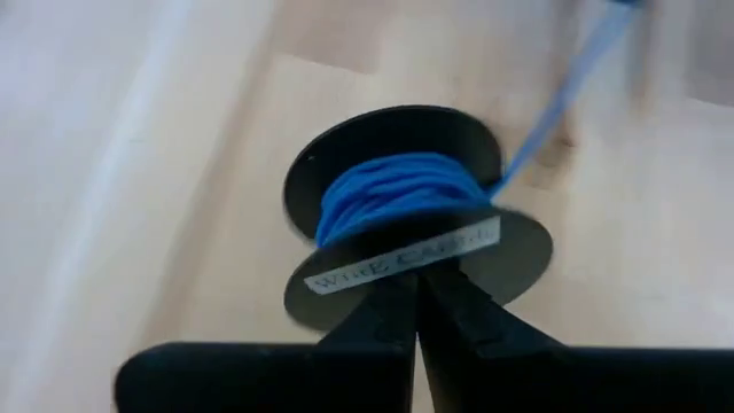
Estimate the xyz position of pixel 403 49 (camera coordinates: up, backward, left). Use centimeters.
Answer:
(6.4, -14.7, -1.3)

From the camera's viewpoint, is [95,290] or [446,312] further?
[95,290]

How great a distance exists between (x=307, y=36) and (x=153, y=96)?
0.209 ft

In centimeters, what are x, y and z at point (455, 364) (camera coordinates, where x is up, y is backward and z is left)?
(-2.7, -6.4, -1.5)

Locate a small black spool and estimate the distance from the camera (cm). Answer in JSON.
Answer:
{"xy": [400, 196], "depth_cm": 10.0}

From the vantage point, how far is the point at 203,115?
139 mm

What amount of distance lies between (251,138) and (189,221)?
1.48 inches

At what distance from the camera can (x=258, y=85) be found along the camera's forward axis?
14.2 centimetres

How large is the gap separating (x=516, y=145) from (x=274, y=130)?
0.093 m

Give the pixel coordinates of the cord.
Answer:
(569, 85)

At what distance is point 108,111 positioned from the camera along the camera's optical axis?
13.8cm

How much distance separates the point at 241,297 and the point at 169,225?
0.037m

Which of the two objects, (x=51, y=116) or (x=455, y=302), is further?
(x=51, y=116)

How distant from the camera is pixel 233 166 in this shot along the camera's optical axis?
0.136 metres

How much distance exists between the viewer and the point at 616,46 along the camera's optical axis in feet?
0.496

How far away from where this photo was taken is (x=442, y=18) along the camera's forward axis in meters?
0.150

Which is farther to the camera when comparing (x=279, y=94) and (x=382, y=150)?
(x=279, y=94)

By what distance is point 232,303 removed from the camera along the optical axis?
129mm

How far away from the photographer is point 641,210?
0.454ft
